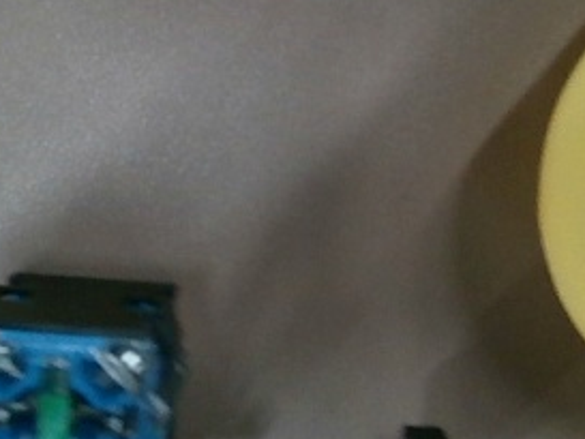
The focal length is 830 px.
1. Depth reading at pixel (52, 191) (inches)? Leave out the unit.
6.1
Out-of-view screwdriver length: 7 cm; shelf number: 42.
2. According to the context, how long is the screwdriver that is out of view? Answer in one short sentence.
The screwdriver is 7 cm long.
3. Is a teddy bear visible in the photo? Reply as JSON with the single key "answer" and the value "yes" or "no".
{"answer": "no"}
4. the depth at the spot located at (65, 412) (inches)? Leave out the unit.
5.1
5. Pixel (399, 247) is how far from the camera (inches)? Leave out the unit.
6.1
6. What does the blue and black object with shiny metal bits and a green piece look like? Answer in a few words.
An electrical component
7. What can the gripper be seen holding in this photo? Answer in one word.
Nothing
8. What's the length of the vector from pixel (183, 193) to the spot located at (65, 412) (inches)? Leave out the unit.
1.8
